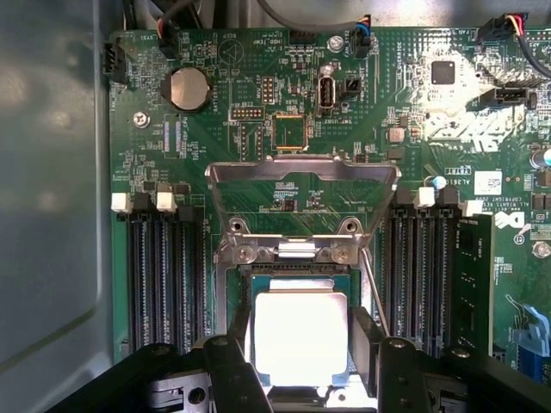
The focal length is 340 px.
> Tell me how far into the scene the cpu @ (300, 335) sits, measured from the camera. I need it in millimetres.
About 142 millimetres.
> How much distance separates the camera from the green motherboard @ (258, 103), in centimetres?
About 16.5 centimetres.
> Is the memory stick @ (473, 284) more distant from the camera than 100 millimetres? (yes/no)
Yes.
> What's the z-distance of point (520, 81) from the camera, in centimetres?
About 16.0 centimetres.
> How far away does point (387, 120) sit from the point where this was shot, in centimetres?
About 16.4 centimetres.
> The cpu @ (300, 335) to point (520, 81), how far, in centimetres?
About 15.7 centimetres.
